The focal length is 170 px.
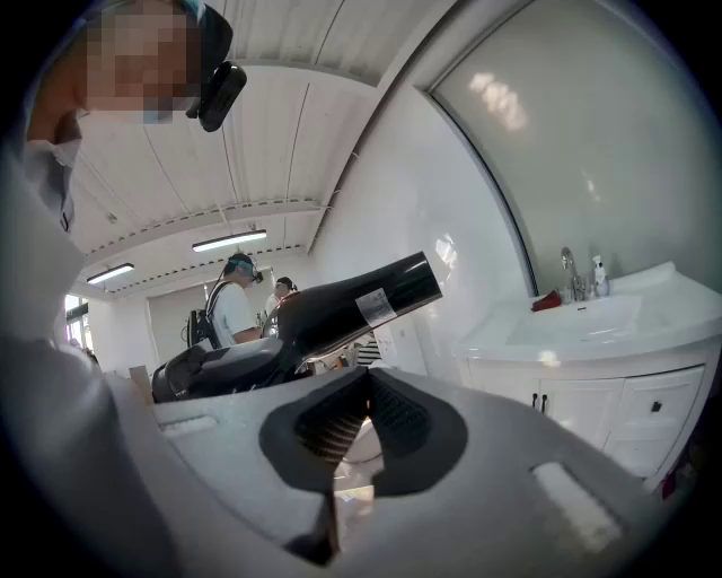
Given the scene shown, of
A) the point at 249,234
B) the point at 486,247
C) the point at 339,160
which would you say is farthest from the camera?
the point at 249,234

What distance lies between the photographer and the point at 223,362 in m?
0.121

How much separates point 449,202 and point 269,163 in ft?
7.522

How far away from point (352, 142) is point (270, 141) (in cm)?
100.4

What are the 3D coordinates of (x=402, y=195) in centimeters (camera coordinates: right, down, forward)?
(38.1, -85.1, 149.2)

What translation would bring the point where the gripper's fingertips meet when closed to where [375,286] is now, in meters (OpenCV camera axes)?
(0.019, -0.052, 0.056)

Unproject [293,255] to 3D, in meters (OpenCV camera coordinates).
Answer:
(-2.000, -0.857, 4.737)

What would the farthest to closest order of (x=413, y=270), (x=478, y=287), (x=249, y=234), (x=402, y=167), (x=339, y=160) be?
(x=249, y=234) > (x=339, y=160) > (x=402, y=167) > (x=478, y=287) > (x=413, y=270)

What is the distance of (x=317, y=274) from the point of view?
4.810 meters

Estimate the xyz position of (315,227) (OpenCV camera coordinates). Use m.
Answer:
(-1.067, -1.309, 3.682)

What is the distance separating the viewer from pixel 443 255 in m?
1.254

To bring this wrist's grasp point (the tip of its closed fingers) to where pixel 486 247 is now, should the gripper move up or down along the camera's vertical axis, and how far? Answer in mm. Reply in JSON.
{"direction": "up", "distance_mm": 293}

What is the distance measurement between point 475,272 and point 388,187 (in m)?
1.212

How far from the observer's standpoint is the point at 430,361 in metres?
1.578

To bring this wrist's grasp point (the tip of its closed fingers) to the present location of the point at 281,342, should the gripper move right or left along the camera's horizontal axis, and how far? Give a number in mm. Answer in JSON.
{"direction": "left", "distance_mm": 69}

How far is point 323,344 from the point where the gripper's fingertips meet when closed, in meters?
0.074

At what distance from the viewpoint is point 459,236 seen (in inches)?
43.18

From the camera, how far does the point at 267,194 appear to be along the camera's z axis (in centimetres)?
242.0

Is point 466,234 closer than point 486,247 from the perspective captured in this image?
No

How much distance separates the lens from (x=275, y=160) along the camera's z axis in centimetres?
185.2

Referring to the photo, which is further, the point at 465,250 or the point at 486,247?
the point at 465,250

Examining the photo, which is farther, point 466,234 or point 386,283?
point 466,234

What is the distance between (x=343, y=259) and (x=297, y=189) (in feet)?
4.787

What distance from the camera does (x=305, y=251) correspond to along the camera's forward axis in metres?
4.880

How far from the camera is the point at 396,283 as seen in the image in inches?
6.23

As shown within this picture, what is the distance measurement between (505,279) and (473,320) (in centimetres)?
39.1

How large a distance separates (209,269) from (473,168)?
549.2cm
